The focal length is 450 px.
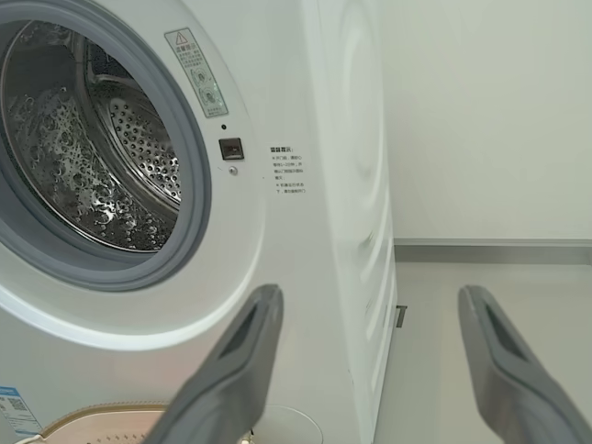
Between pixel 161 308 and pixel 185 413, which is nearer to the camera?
pixel 185 413

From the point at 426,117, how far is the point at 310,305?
671 mm

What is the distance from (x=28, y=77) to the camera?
0.631 metres

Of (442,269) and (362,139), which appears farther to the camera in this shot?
(442,269)

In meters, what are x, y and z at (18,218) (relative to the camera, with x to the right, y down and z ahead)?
(-0.351, -0.001, 0.616)

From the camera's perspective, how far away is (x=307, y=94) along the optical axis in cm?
41.5

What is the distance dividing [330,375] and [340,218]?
7.72 inches

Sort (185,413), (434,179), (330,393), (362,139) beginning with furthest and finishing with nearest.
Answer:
(434,179) > (362,139) > (330,393) > (185,413)

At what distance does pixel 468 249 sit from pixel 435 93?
460mm

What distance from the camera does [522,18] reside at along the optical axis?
0.892m

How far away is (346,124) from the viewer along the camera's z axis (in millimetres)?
524

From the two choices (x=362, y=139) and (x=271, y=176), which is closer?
(x=271, y=176)

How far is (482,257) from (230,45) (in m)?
0.960

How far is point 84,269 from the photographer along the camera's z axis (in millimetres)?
591

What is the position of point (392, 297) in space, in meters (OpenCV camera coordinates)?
(0.200, 0.159, 0.930)

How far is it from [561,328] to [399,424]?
416mm

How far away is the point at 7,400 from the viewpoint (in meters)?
0.714

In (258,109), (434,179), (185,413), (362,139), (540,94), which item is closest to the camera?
(185,413)

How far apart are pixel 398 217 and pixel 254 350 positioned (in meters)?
1.065

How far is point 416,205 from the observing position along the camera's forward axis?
3.592 ft

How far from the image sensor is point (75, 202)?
69.6 cm

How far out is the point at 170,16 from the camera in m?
0.443

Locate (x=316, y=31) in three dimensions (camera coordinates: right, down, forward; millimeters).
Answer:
(18, -165, 423)
